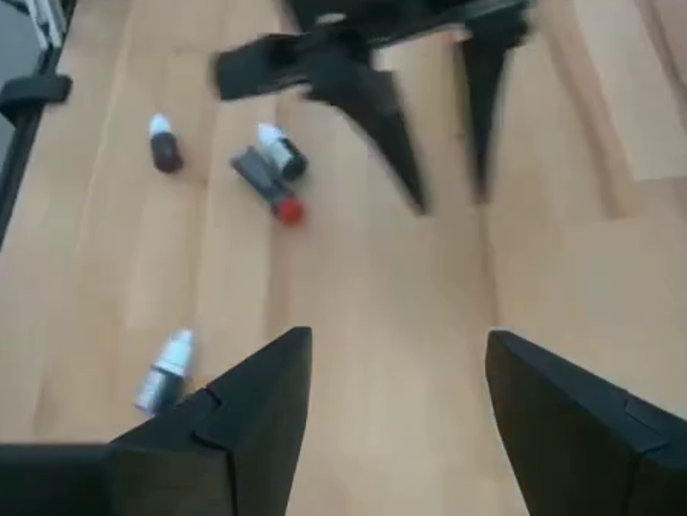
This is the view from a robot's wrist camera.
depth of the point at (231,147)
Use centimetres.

About 36.1 centimetres from the camera.

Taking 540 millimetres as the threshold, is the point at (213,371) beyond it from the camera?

no

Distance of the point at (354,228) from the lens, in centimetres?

Close to 31.6 centimetres.

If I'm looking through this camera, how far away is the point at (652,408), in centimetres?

Approximately 6.7 centimetres.

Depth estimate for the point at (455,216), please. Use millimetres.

Maybe 308 millimetres.

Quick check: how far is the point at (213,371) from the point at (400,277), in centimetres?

Somewhere around 12.2 centimetres.

